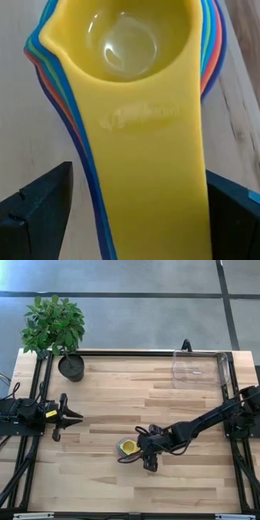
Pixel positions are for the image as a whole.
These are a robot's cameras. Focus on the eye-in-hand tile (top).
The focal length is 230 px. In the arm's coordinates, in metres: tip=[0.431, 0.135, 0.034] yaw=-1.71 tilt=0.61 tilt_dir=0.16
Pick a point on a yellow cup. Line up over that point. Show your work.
Yellow cup: pixel (123, 43)
Spot straight below the gripper: (128, 170)
Gap right in the image: about 0.003 m
Gap up in the image: about 0.043 m
Image right, in the arm's axes = (cos(yaw), sin(yaw)) = (cos(-1.71), sin(-1.71)) = (-0.139, -0.990)
Image up, in the arm's axes = (-sin(yaw), cos(yaw)) = (0.990, -0.139)
Move = gap right * image right + gap up * image up = 0.003 * (-0.139, -0.990) + 0.043 * (0.990, -0.139) = (0.042, -0.009) m
Target = tip + move = (0.431, 0.135) + (0.042, -0.009) = (0.473, 0.126) m
Distance to move = sqrt(0.042^2 + (-0.009)^2) = 0.043 m
Already lined up (within 0.02 m)? 0.043 >= 0.02, so no
